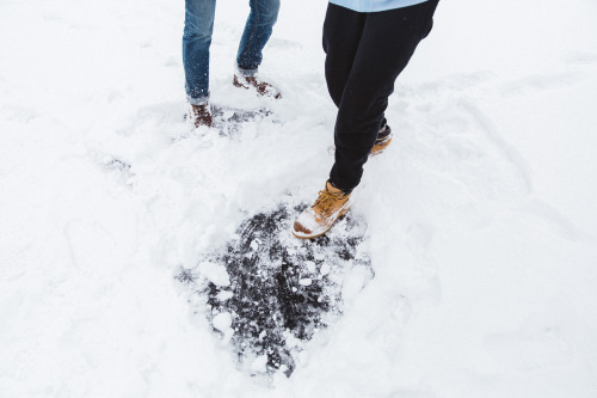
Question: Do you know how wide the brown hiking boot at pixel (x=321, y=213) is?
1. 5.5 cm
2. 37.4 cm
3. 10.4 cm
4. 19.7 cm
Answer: 3

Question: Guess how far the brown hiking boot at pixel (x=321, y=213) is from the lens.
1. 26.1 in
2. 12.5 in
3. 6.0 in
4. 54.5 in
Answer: 4

